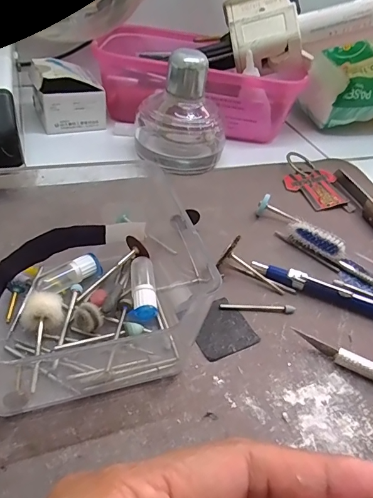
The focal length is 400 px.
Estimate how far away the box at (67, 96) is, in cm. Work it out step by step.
Edge pixels: (33, 96), (105, 96)
Physical size ≈ 6.5 cm
Apparent size = 105 − 33 = 72 px
Distance from the camera = focal length × physical size ÷ apparent size = 400 × 6.5 ÷ 72 = 36.1 cm
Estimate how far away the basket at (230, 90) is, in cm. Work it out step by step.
Edge pixels: (92, 52), (305, 86)
Physical size ≈ 20.9 cm
Apparent size = √((305 − 92)² + (86 − 52)²) = 216 px
Distance from the camera = focal length × physical size ÷ apparent size = 400 × 20.9 ÷ 216 = 38.7 cm
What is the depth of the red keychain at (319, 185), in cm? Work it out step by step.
Edge pixels: (287, 154), (354, 211)
Physical size ≈ 7.3 cm
Apparent size = √((354 − 287)² + (211 − 154)²) = 88 px
Distance from the camera = focal length × physical size ÷ apparent size = 400 × 7.3 ÷ 88 = 33.2 cm
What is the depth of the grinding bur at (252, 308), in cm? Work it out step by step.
Edge pixels: (218, 307), (295, 310)
Physical size ≈ 4.2 cm
Apparent size = √((295 − 218)² + (310 − 307)²) = 77 px
Distance from the camera = focal length × physical size ÷ apparent size = 400 × 4.2 ÷ 77 = 21.8 cm
